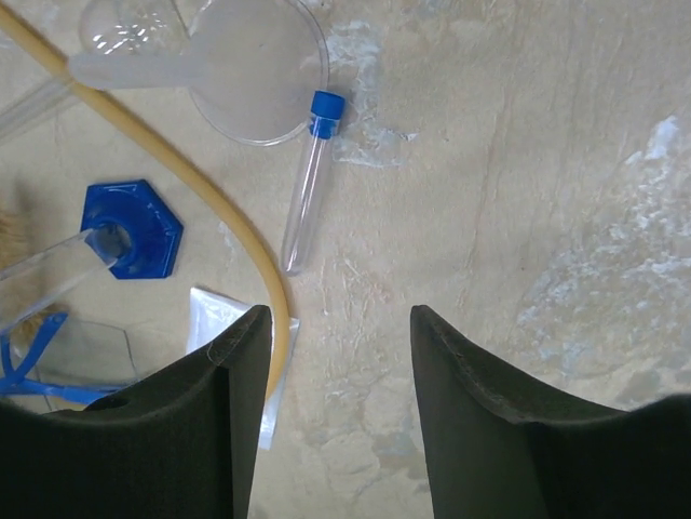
From the viewpoint of this shot, is point [523, 58] under 27cm away?
yes

From the viewpoint of this shot, is point [168, 88] under 46cm away?
yes

From the viewpoint of this shot, is point [340, 130] under 10cm away?
no

From the viewpoint of this shot, is point [639, 321] under 8cm away?
no

From the viewpoint of this shot, is point [614, 350] under 16cm away?
no

From the viewpoint of this shot, is point [340, 250] under 31cm away?
yes

